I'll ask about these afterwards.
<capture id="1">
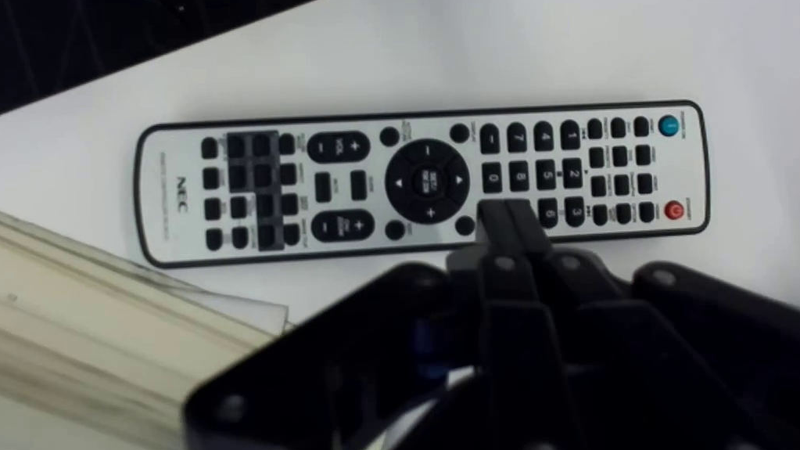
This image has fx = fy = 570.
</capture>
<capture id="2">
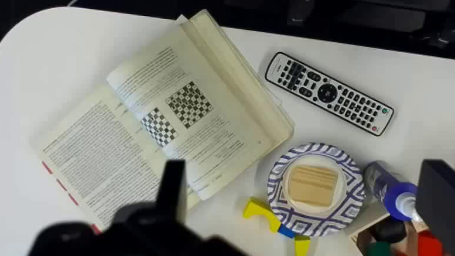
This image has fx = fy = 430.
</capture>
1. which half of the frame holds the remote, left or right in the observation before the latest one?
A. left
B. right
A
